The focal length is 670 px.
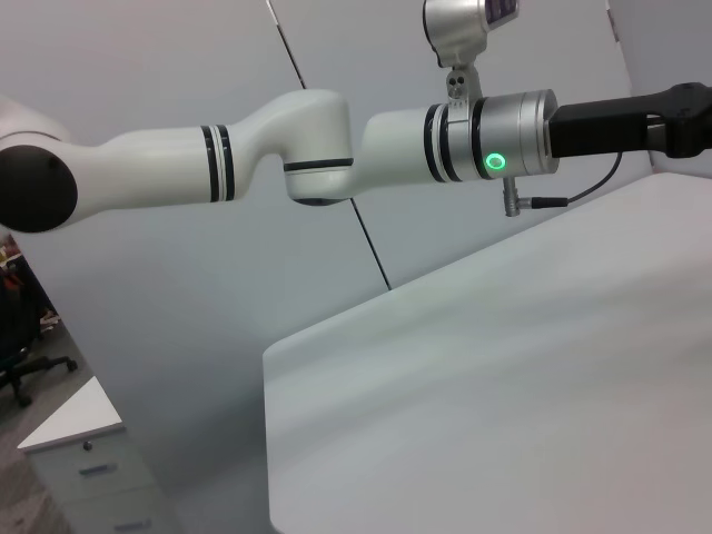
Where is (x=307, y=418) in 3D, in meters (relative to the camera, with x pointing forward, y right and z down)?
(0.653, -0.054, 0.146)

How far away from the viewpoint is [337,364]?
74.8 centimetres

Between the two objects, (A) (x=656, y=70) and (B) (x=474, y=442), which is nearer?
(B) (x=474, y=442)

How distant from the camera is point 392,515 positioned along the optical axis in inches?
18.51

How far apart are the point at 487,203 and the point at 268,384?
1.239 feet

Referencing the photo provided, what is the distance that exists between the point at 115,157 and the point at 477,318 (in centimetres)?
39.9

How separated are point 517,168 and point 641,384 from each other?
0.598 ft

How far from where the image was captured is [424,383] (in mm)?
628

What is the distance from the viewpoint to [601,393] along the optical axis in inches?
19.96

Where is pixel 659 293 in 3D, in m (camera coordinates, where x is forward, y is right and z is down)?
(0.612, 0.266, 0.022)

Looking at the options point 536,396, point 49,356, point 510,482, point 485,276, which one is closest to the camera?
point 510,482

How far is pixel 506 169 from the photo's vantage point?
19.89 inches

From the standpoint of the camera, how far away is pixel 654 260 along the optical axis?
677 mm

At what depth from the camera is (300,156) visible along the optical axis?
539 mm

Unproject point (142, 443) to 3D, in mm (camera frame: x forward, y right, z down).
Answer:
(900, -292, 232)

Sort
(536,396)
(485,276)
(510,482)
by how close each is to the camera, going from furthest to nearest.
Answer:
(485,276), (536,396), (510,482)

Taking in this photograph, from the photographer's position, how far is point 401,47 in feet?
2.719

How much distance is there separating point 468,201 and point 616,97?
23.5cm

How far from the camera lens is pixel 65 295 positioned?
82.4 centimetres

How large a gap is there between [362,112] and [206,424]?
45.8 cm

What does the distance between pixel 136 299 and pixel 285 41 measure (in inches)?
14.31

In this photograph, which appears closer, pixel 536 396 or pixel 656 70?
pixel 536 396

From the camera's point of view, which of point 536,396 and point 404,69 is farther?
point 404,69
